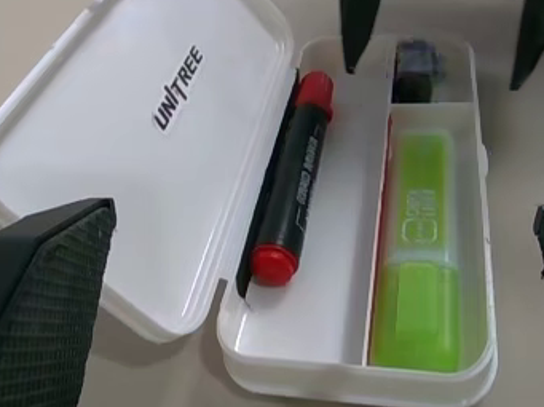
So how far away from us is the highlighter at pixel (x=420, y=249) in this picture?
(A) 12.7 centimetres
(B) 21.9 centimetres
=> B
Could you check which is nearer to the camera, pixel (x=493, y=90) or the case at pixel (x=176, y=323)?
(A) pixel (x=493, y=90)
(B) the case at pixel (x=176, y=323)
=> B
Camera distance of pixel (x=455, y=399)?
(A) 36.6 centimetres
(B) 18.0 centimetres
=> B
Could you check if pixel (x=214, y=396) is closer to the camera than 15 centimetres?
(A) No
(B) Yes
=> A
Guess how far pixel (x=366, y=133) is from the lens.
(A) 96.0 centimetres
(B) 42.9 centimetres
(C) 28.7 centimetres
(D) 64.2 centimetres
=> C
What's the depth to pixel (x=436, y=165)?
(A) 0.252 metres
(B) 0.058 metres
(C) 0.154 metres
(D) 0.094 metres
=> A
